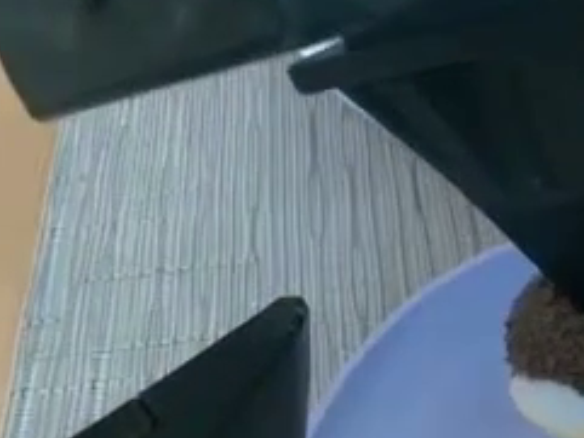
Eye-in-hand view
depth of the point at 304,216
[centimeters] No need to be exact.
Close to 25 cm.
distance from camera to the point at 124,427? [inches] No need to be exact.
The point at 124,427 sits about 3 in away.
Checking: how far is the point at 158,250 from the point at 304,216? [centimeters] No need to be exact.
About 5 cm.
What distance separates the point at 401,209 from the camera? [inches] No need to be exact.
10 in or so.
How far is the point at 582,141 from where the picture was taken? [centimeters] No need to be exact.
11 cm from the camera.
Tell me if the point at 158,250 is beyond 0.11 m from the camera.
yep
